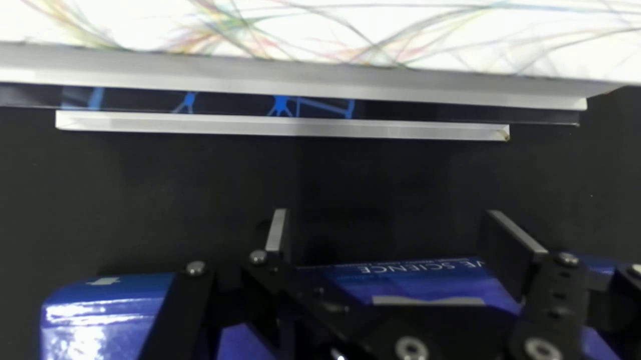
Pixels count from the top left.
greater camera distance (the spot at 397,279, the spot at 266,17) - the spot at 397,279
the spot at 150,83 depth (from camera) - 0.125 meters
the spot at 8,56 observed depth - 0.106 meters
